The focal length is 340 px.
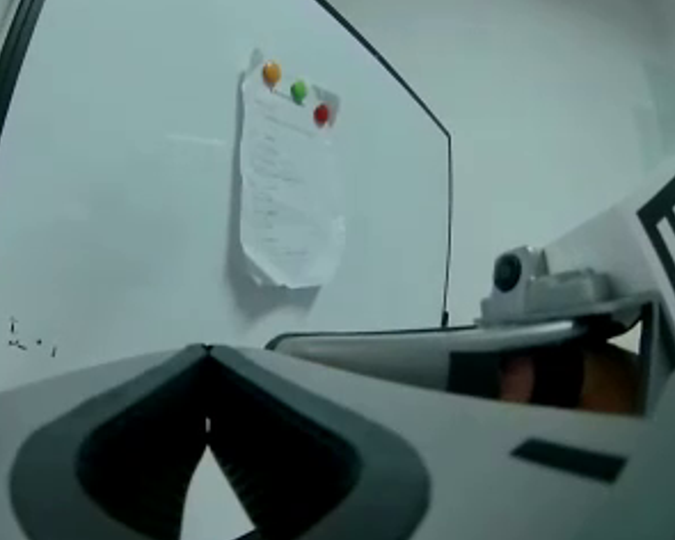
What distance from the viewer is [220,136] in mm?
348

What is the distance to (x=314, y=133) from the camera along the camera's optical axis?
496 mm

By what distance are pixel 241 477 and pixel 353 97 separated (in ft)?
2.037

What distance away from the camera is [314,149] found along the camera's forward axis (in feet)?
1.628

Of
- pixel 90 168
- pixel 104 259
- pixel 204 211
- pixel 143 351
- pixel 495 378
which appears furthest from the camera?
pixel 204 211

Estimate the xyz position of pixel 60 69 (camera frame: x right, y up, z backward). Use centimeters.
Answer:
(-21.8, 15.9, -18.6)

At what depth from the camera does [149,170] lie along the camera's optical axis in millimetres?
279

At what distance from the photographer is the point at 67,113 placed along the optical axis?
20.0cm

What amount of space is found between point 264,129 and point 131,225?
0.215 meters

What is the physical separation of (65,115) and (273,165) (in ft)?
0.855

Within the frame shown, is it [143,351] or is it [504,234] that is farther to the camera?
[504,234]

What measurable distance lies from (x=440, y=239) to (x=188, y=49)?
921mm

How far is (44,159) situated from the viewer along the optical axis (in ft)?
0.633

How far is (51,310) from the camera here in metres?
0.221

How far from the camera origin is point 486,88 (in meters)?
1.564

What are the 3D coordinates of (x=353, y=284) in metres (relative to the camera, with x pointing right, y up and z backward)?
(0.028, -0.026, -0.637)

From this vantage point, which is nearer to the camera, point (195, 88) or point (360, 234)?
point (195, 88)

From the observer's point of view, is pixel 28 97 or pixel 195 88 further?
pixel 195 88

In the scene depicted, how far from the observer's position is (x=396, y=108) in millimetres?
774

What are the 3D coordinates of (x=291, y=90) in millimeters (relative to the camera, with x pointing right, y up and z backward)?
(-52, 249, -444)

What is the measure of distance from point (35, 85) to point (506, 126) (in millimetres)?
1834

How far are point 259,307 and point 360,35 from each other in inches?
22.42

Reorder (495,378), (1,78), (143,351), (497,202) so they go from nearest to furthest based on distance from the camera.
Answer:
(495,378) < (1,78) < (143,351) < (497,202)
